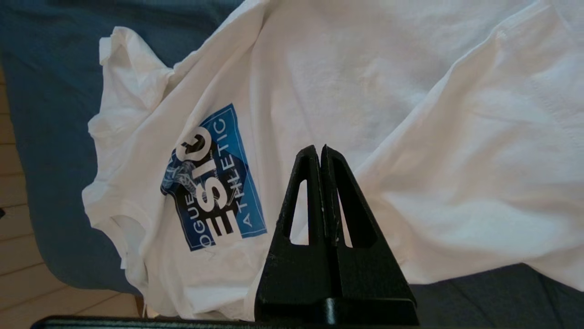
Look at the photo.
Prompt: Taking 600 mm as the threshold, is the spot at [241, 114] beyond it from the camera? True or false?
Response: false

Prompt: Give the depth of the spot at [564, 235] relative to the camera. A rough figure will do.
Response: 173 mm

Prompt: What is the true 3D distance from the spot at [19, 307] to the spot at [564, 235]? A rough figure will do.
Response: 1620 mm

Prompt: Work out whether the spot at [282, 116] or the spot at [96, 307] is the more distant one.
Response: the spot at [96, 307]

